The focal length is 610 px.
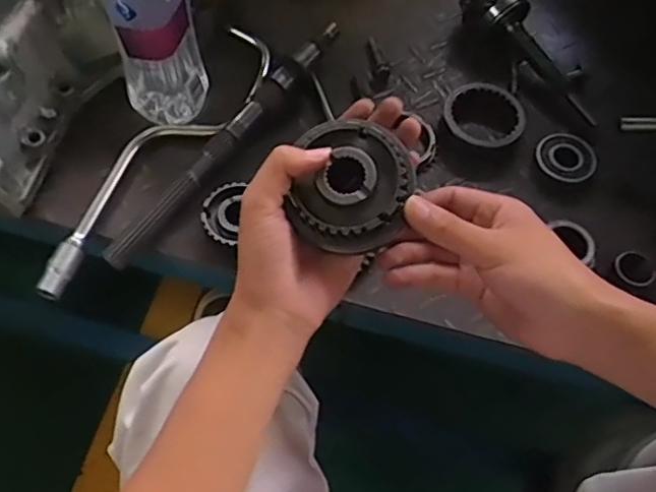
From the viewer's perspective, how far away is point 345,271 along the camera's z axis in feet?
1.273

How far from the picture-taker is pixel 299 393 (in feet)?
1.426

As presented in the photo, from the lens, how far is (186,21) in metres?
0.466

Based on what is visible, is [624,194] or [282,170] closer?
[282,170]

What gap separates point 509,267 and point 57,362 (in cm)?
83.7

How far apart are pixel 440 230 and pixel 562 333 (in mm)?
91

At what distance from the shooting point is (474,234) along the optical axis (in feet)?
1.171

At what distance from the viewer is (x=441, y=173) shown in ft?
1.716

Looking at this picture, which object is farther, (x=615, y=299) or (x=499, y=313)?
(x=499, y=313)

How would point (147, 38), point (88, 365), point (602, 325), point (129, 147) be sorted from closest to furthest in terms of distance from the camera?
point (602, 325) < point (147, 38) < point (129, 147) < point (88, 365)

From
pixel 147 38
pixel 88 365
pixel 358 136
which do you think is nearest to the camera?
pixel 358 136

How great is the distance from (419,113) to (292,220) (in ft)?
0.770

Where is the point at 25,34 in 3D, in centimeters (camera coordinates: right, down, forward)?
(-23.4, -16.4, 47.5)

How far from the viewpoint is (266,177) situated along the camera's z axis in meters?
0.353

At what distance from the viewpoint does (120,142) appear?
0.511 meters

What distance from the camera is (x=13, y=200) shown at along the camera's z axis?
0.468 meters

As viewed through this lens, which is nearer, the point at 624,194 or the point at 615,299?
the point at 615,299

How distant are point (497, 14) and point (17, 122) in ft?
1.412

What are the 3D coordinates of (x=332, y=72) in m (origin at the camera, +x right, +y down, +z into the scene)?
(0.004, -0.162, 0.575)

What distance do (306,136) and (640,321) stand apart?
8.46 inches

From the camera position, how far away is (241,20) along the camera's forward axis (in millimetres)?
615

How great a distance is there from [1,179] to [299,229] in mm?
243

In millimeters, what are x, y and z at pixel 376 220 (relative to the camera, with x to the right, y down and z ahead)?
(28, -15, 350)
